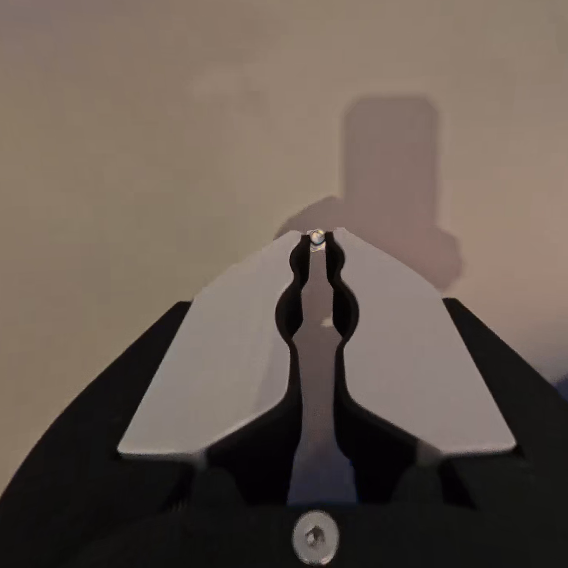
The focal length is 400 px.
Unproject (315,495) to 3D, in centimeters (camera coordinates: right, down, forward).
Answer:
(2.1, 11.7, 23.3)

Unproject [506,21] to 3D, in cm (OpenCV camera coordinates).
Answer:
(11.6, -13.6, 18.7)

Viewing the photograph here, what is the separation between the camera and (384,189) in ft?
0.683

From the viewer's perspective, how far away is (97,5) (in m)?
0.226

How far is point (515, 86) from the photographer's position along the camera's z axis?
190 millimetres

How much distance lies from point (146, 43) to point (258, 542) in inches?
9.79

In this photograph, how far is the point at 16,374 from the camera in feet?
0.852

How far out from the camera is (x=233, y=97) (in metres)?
0.218

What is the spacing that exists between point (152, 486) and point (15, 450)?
25.2cm

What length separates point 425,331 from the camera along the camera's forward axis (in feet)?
0.280

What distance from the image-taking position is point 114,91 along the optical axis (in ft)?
0.753

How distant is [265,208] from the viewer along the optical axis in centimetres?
22.1

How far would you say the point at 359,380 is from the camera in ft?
0.250

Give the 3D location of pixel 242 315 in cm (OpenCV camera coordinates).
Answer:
(-0.8, 0.7, 9.4)
